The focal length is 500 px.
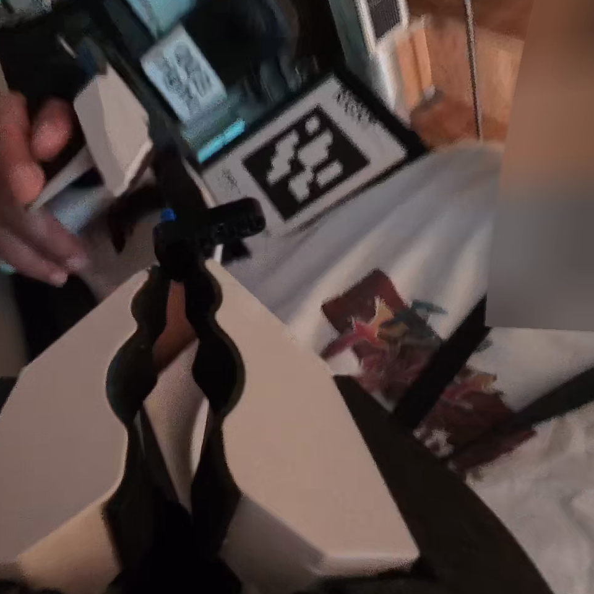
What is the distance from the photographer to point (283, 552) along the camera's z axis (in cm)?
6.5

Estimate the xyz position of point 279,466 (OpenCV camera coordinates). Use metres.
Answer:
(-0.003, 0.027, 0.077)

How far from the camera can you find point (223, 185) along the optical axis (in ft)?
2.745

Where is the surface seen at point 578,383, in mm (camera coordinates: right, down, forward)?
(135, 46, 287)

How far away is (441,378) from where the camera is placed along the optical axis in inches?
12.22

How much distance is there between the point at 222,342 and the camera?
0.334 ft

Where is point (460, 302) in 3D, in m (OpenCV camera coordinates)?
(0.096, 0.007, 0.345)

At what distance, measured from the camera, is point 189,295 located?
0.412 ft

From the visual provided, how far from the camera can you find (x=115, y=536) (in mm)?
63

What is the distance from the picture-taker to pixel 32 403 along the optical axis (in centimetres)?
8.0

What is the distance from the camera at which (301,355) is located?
10.3 centimetres

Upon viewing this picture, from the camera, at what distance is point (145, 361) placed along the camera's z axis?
9.8cm

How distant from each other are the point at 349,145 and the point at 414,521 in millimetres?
787
